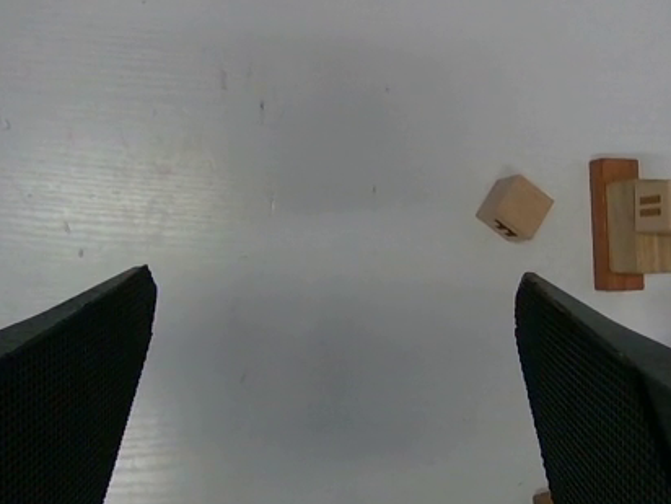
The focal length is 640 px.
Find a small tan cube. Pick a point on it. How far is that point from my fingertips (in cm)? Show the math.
Where the fingertips would meet: at (330, 279), depth ≈ 14.9 cm
Small tan cube: at (515, 207), depth ≈ 39.3 cm
Ahead = object depth − fingertip depth = 39.3 − 14.9 = 24.4 cm
Right of the fingertips ≈ 10.4 cm
Down from the fingertips ≈ -1.5 cm
Straight-line distance = √(ahead² + right² + down²) = √(24.4² + 10.4² + (-1.5)²) = 26.6 cm
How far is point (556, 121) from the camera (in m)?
0.438
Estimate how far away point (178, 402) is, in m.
0.363
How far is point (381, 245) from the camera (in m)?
0.400
